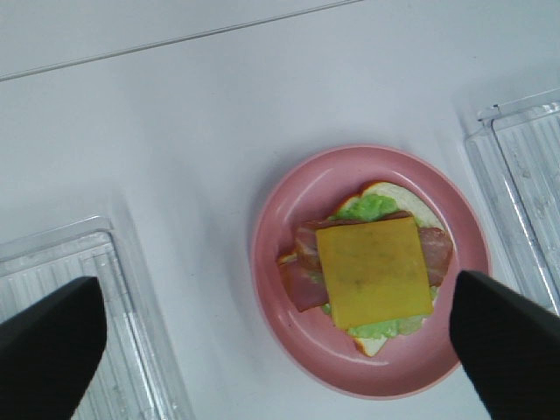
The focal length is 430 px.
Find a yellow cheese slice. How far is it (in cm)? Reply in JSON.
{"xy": [372, 262], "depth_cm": 35.3}
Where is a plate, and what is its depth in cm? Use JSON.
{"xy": [413, 362], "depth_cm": 36.8}
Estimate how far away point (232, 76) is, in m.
0.398
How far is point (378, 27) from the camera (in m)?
0.427
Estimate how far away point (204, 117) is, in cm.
38.9
